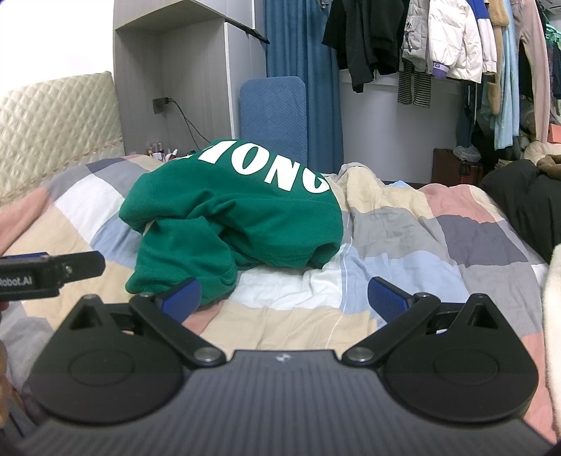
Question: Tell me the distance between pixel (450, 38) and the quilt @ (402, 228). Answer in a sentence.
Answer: It comes to 118.0 cm.

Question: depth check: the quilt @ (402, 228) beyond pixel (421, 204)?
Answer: nope

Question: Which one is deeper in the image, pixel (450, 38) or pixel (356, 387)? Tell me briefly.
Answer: Pixel (450, 38).

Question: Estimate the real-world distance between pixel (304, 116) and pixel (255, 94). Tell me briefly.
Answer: Just about 30.9 cm.

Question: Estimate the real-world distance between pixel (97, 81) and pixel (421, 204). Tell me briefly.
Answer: About 139.4 cm.

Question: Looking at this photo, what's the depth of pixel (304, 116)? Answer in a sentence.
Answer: I'd estimate 132.7 cm.

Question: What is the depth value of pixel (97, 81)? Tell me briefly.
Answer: Looks like 86.3 cm.

